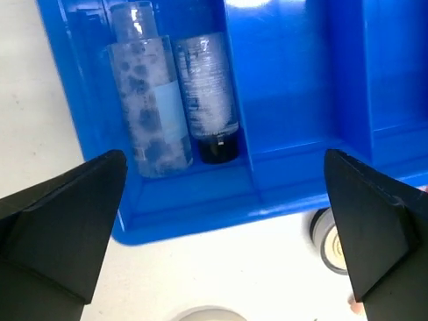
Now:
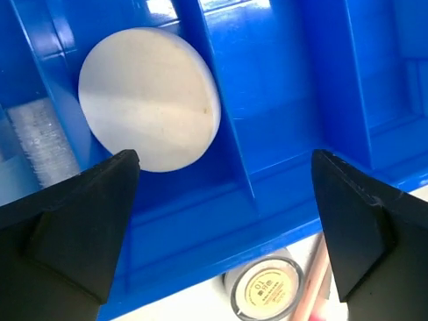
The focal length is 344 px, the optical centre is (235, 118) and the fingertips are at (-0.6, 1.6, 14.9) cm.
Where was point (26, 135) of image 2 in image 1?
[191, 63]
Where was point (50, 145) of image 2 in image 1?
[208, 74]
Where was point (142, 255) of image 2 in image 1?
[265, 181]
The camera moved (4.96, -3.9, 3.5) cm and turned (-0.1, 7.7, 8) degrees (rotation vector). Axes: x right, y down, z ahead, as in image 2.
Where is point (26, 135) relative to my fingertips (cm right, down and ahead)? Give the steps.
In image 1: (191, 63)
Lens distortion: small
Corrected for the turn = (191, 63) rotated by (0.1, -7.7, -8) degrees = (135, 71)
Shift in x = 135 - 26 = 109 px
Pixels from centre = 135 - 235 = -100 px
Depth = (focal length × move right - pixels from centre × move ahead) / shift = (344 × 4.96 - (-100) × 3.5) / 109 = (1706.24 - (-350)) / 109 = 2056.24 / 109 = 18.9 cm
Right of the camera = (x - centre x) × depth / focal length = (26 - 235) × 18.9 / 344 = -11.5 cm
Down from the camera = (y - centre y) × depth / focal length = (135 - 118) × 18.9 / 344 = 0.9 cm
Offset = (right, down, depth) - fingertips = (-11.5, 0.9, 18.9) - (-0.6, 1.6, 14.9) = (-10.9, -0.7, 4.0) cm
If I closed now, would that point be between the fingertips? no
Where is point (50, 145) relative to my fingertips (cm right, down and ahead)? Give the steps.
In image 1: (208, 74)
Lens distortion: small
Corrected for the turn = (208, 74) rotated by (0.1, -7.7, -8) degrees = (155, 80)
Shift in x = 155 - 50 = 105 px
Pixels from centre = 155 - 235 = -80 px
Depth = (focal length × move right - pixels from centre × move ahead) / shift = (344 × 4.96 - (-80) × 3.5) / 105 = (1706.24 - (-280)) / 105 = 1986.24 / 105 = 18.9 cm
Right of the camera = (x - centre x) × depth / focal length = (50 - 235) × 18.9 / 344 = -10.2 cm
Down from the camera = (y - centre y) × depth / focal length = (145 - 118) × 18.9 / 344 = 1.5 cm
Offset = (right, down, depth) - fingertips = (-10.2, 1.5, 18.9) - (-0.6, 1.6, 14.9) = (-9.6, -0.1, 4.0) cm
If I closed now, would that point be between the fingertips? no
